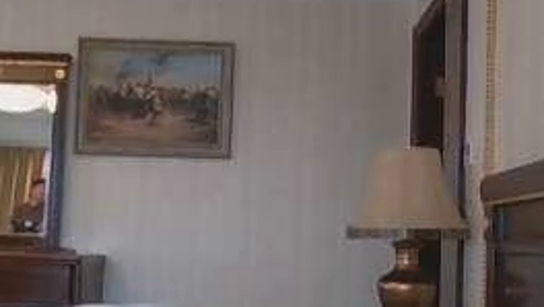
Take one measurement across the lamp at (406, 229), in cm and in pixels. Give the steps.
Physical size ≈ 52.1 cm
Edge pixels: (379, 156), (434, 303)
Size in the image = √((434 - 379)² + (303 - 156)²) = 157 px
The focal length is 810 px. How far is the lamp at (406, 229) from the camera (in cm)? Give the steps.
Depth = focal length × physical size / size in the image = 810 × 52.1 / 157 = 268.8 cm
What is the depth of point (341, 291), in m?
3.885
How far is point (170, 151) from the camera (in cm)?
390.9
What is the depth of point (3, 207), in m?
3.844
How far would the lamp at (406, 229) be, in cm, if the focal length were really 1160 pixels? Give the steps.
Depth = focal length × physical size / size in the image = 1160 × 52.1 / 157 = 384.9 cm
